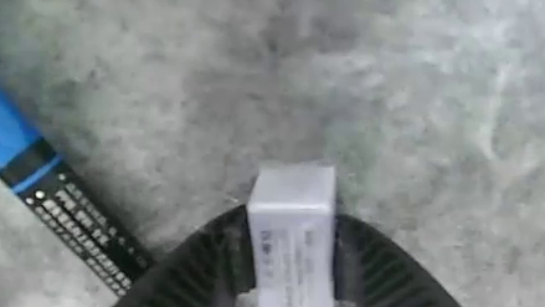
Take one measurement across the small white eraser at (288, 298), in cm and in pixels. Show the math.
Physical size: about 1.7 cm
Endpoints: (258, 298), (333, 298)
Apparent size = 333 - 258 = 75 px
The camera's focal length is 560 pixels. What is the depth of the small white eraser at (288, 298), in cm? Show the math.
Depth = focal length * physical size / apparent size = 560 * 1.7 / 75 = 12.7 cm
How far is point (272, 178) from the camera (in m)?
0.121
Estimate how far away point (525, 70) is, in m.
0.113
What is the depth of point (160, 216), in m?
0.124
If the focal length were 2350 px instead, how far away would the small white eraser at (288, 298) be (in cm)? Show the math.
Depth = focal length * physical size / apparent size = 2350 * 1.7 / 75 = 53.3 cm
